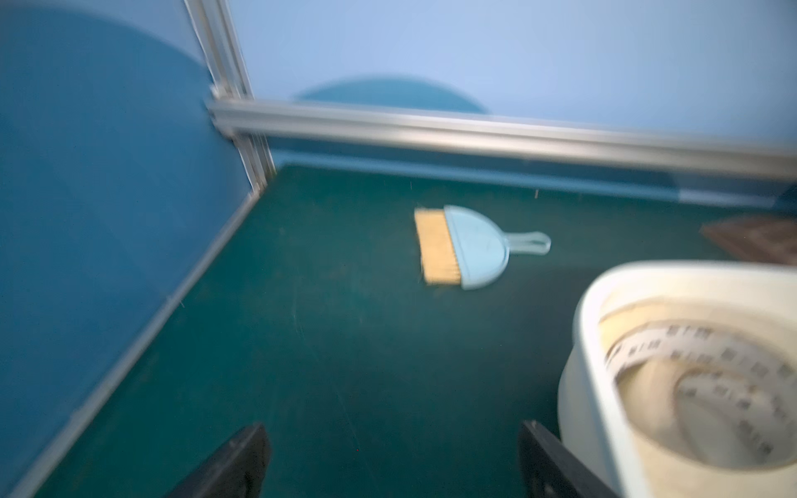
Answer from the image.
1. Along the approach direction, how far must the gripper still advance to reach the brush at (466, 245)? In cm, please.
21.9 centimetres
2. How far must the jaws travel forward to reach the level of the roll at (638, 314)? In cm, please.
8.7 centimetres
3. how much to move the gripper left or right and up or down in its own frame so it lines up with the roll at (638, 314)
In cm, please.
right by 16.2 centimetres / down by 2.6 centimetres
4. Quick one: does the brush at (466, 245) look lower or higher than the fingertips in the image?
higher
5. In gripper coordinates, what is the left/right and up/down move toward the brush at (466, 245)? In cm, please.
right by 7.9 centimetres / down by 3.9 centimetres
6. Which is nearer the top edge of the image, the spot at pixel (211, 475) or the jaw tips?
the jaw tips
